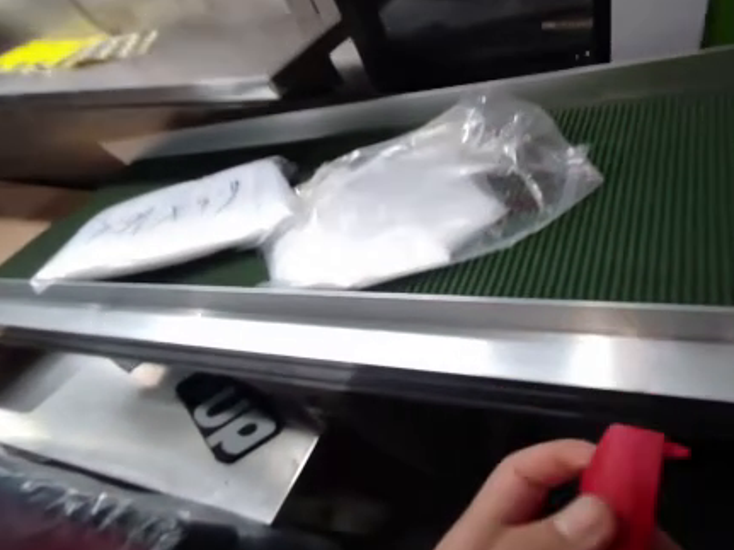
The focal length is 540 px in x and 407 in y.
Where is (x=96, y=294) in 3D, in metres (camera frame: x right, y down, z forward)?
(-0.220, 0.020, 0.499)

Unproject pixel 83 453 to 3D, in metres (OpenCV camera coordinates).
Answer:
(-0.328, 0.279, 0.727)

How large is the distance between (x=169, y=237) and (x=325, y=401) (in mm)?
238

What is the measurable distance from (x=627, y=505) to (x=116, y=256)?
47.9 cm

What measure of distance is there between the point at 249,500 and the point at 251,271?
331 millimetres

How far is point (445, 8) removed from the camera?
0.781 meters

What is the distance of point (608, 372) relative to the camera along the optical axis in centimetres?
26.0

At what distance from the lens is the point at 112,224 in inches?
22.68

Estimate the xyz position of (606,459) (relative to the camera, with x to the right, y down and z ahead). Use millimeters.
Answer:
(75, 76, 164)

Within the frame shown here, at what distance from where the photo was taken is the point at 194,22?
0.611m

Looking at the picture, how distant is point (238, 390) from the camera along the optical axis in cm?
69.1

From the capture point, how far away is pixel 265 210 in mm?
495

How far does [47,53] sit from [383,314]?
0.617 meters

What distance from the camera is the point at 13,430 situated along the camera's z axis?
2.613 ft

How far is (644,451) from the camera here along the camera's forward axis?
0.517 ft

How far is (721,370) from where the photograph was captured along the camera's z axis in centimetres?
23.3

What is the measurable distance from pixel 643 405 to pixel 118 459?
2.078ft
